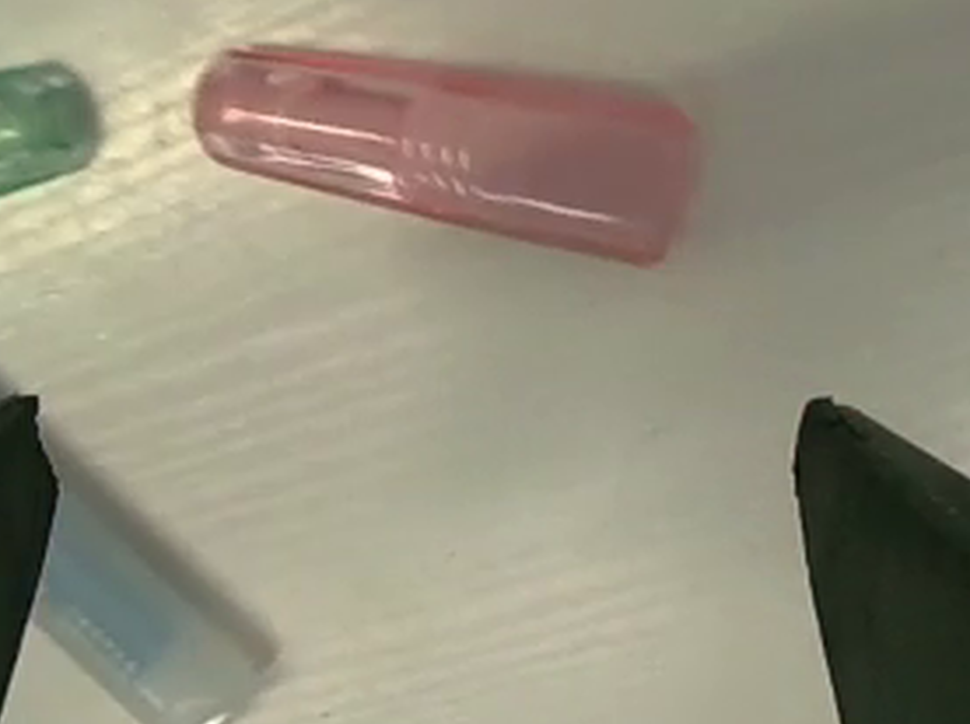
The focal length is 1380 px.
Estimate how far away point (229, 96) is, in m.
0.23
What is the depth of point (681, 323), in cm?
24.1
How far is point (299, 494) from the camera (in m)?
0.26
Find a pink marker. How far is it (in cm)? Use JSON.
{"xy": [442, 155], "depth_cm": 22.9}
